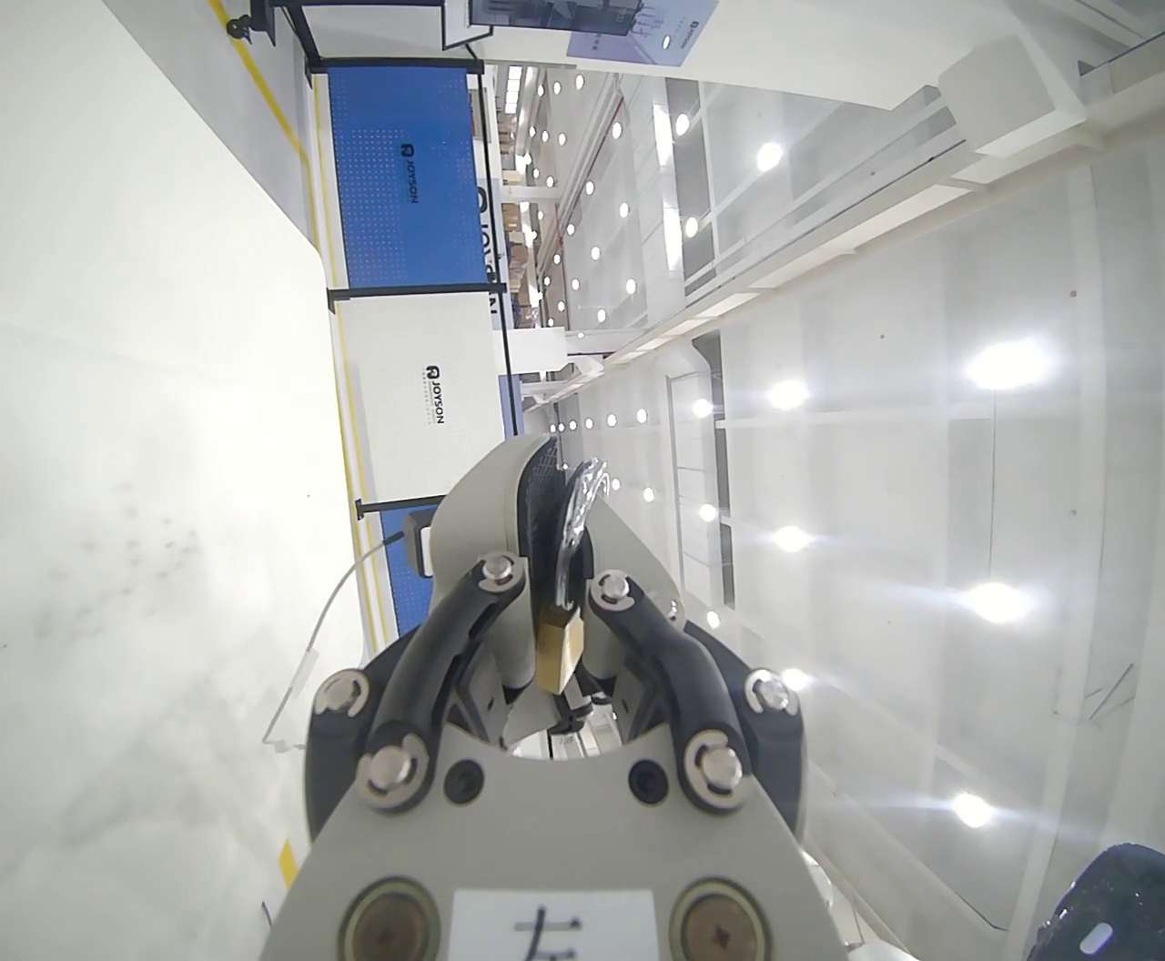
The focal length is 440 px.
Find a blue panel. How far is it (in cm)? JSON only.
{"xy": [402, 173], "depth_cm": 268.0}
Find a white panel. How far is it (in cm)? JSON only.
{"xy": [428, 401], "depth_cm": 290.3}
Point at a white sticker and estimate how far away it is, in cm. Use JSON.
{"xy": [555, 922], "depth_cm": 4.6}
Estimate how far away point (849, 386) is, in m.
3.554
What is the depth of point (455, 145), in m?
2.730
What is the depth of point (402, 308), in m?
2.812
